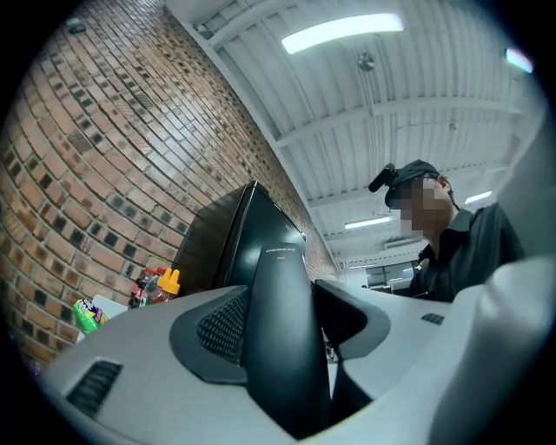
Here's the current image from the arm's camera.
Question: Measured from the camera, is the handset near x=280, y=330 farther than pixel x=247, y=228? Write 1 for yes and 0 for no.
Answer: 0

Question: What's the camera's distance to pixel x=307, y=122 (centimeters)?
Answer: 158.2 centimeters

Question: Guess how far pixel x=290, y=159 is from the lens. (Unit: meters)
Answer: 2.090 meters

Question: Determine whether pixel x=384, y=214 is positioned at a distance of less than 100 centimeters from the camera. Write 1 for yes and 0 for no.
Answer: 0

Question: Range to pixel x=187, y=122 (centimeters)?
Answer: 53.9 centimeters

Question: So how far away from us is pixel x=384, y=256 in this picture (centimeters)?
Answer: 384.8 centimeters

